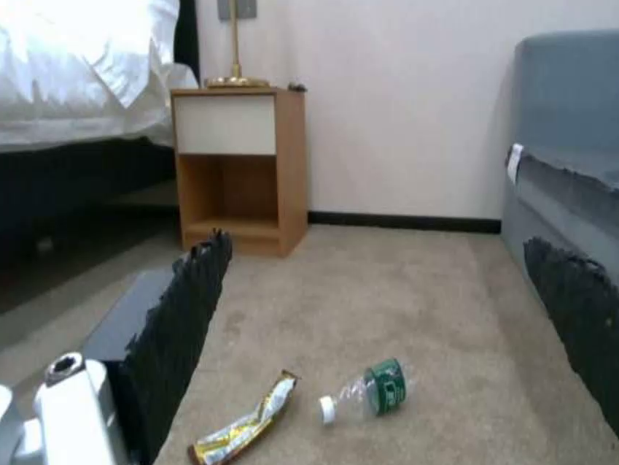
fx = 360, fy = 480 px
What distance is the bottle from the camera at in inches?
24.5 inches.
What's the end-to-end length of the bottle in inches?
6.1 inches.
